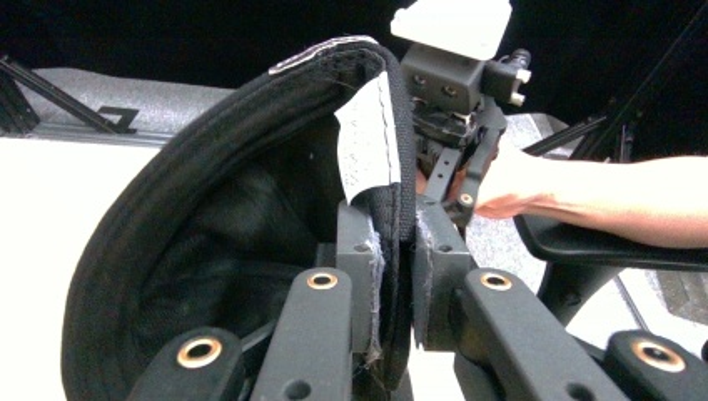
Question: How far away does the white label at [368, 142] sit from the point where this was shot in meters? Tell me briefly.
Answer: Estimated at 0.103 metres.

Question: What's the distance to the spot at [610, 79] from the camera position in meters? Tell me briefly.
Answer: 1.346 metres or so.

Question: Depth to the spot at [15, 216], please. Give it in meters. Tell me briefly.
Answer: About 0.310 metres from the camera.

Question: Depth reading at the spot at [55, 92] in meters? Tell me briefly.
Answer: Maybe 1.141 metres.

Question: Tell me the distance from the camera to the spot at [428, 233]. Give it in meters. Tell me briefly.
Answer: About 0.088 metres.

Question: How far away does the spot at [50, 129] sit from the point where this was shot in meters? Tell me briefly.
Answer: About 1.229 metres from the camera.

